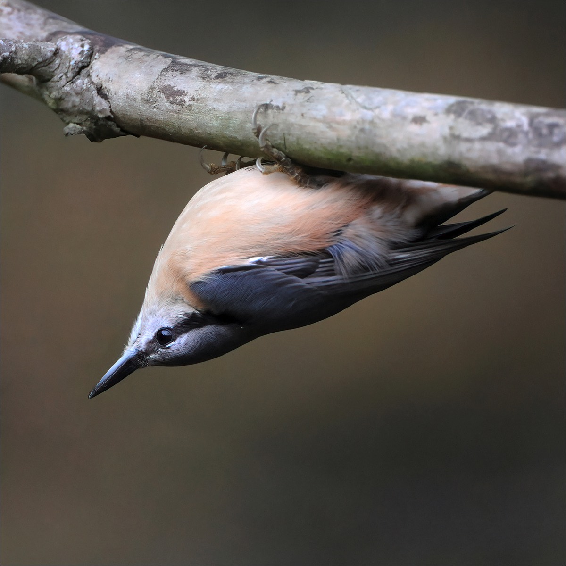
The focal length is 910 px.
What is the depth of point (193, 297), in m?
0.271
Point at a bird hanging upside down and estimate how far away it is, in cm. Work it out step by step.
Position in the image: (283, 257)
Opposite edges: (88, 395), (487, 192)
Size in pixels = sqrt((487 - 88)^2 + (395 - 192)^2) = 448 px
True size ≈ 12.8 cm
Depth = focal length * true size / size in pixels = 910 * 12.8 / 448 = 26.0 cm
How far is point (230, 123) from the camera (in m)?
0.242
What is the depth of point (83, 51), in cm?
27.4
